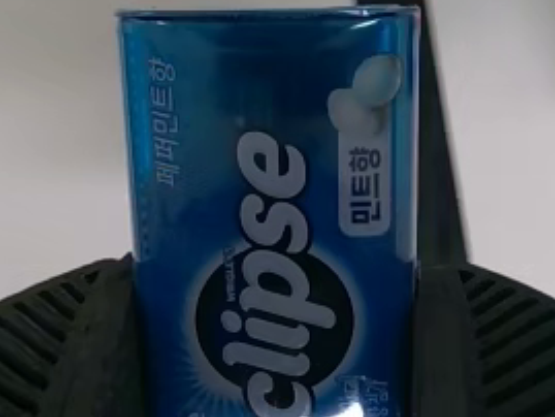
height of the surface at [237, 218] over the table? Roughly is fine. around 4 in
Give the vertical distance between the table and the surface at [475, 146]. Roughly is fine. around 0 in
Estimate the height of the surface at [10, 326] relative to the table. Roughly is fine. around 4 in
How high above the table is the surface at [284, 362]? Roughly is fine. around 4 in
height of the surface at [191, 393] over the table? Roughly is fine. around 4 in
